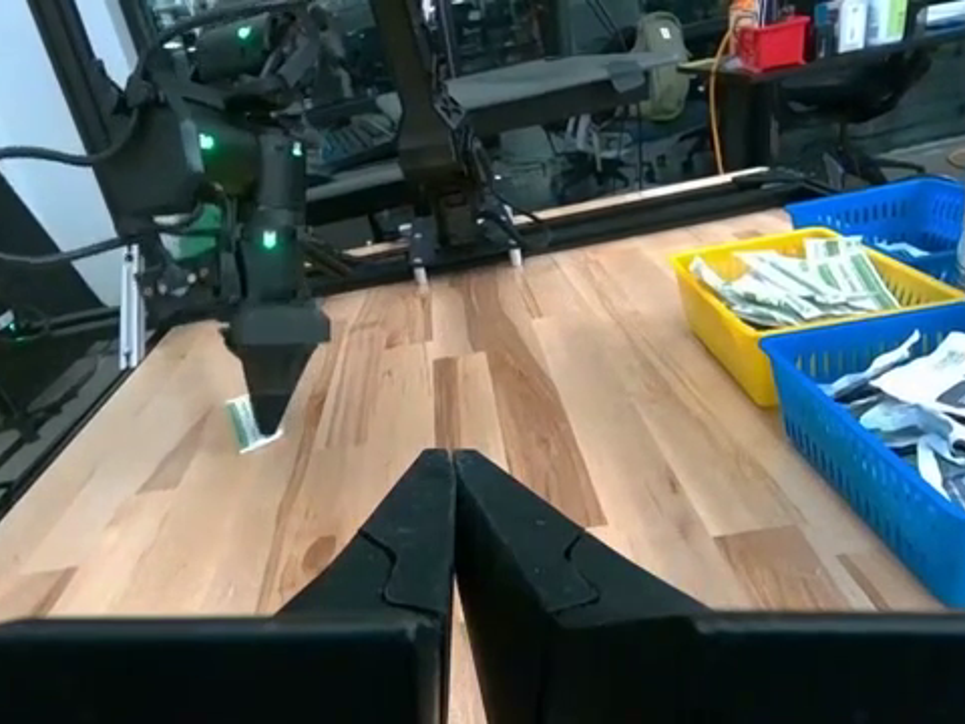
What is the Euclidean distance from the gripper fingertips to the yellow bin located at (805, 282)? A rough figure will do. Tell me briefly.
That's about 40 centimeters.

What is the Euclidean distance from the gripper fingertips to the blue bin located at (947, 403)? A rough figure will do. Tell me briefly.
That's about 27 centimeters.

